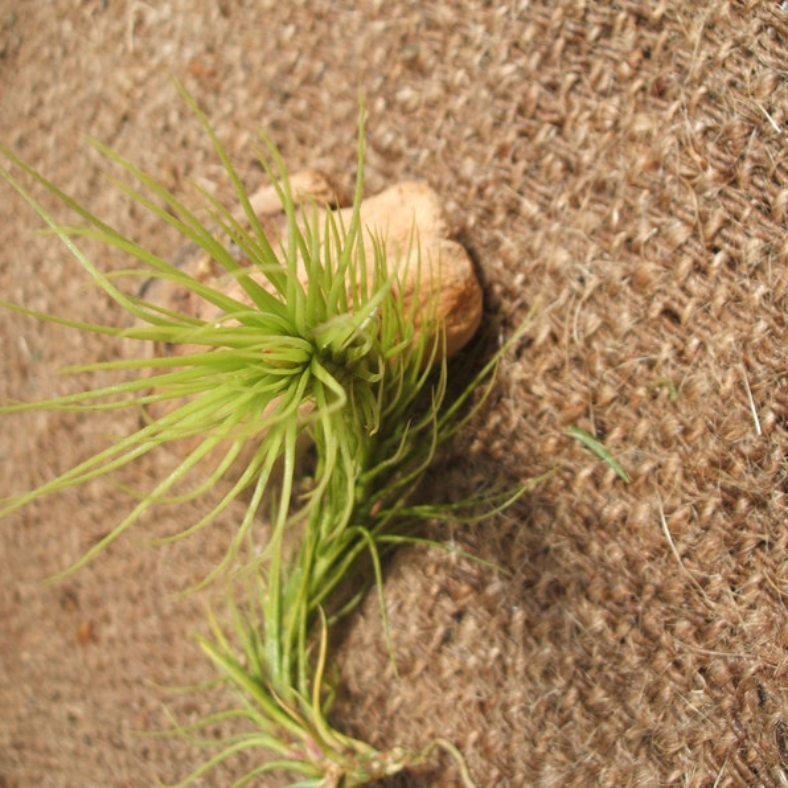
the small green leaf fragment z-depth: 22.0 cm.
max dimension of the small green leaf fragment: 1.7 cm.
